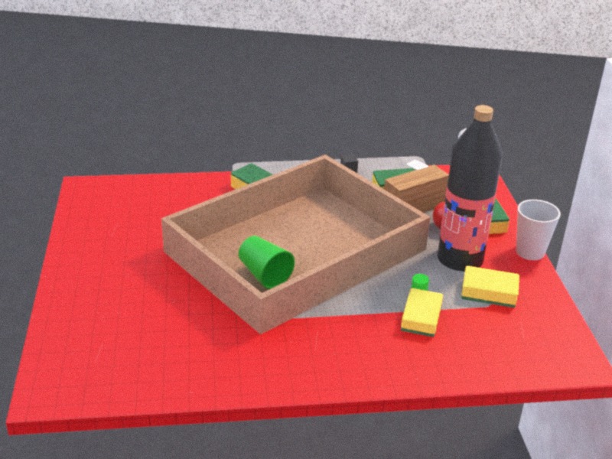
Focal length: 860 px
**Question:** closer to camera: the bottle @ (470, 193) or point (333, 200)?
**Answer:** the bottle @ (470, 193)

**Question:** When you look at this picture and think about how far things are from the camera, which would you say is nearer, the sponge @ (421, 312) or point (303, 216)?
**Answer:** the sponge @ (421, 312)

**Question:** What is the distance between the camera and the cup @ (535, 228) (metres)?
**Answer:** around 1.6 m

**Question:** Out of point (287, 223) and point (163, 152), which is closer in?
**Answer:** point (287, 223)

